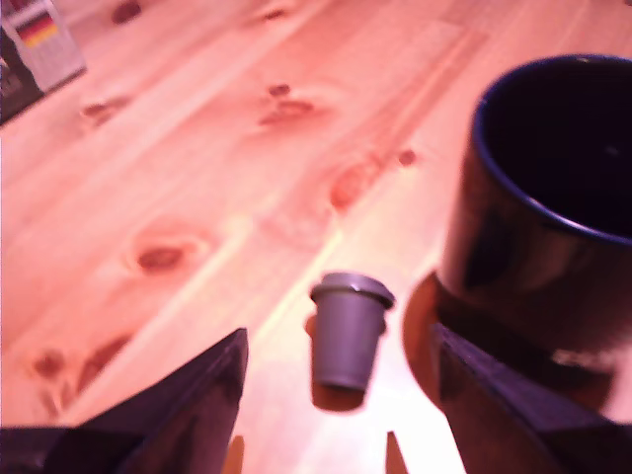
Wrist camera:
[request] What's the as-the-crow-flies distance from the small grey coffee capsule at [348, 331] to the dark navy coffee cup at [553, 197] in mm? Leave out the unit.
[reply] 105
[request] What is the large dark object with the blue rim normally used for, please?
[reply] Holding drinks
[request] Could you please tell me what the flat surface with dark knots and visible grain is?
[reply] A wooden table
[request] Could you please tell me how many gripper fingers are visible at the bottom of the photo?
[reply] Two
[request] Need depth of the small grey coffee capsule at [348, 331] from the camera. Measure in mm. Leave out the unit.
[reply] 173
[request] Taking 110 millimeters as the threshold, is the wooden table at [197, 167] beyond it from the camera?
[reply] yep
